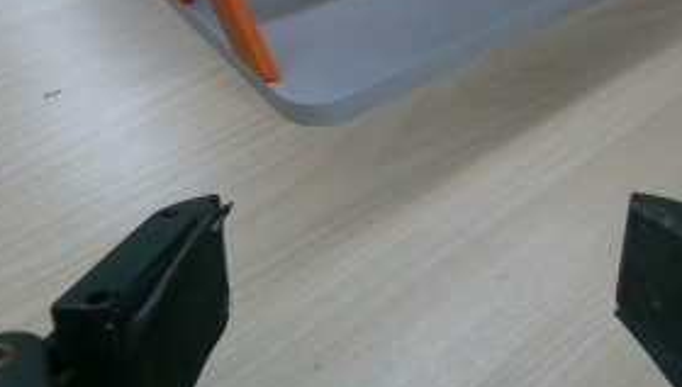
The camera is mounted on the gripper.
Input: Which one's nearer, pixel (502, 122) or the tabletop at (415, 256)?
Output: the tabletop at (415, 256)
Input: Which one's nearer, pixel (425, 66) or pixel (651, 205)?
Output: pixel (651, 205)
Input: Which one's nearer, pixel (666, 217) or pixel (554, 6)?
Output: pixel (666, 217)
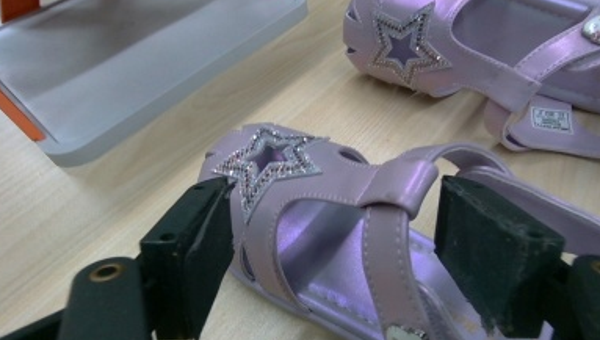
Input: Which one's nearer, pixel (182, 270) or pixel (254, 170)?
Output: pixel (182, 270)
Input: Which one's nearer, pixel (323, 52) or pixel (589, 5)?
Output: pixel (589, 5)
Input: Which one's nearer, pixel (74, 173) or pixel (328, 246)?
Output: pixel (328, 246)
